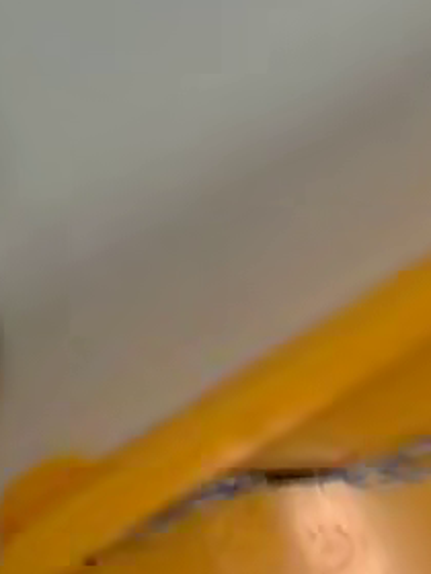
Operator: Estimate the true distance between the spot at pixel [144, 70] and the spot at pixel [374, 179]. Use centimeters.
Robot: 9.1 cm
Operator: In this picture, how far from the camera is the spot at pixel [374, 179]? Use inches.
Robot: 11.8 in
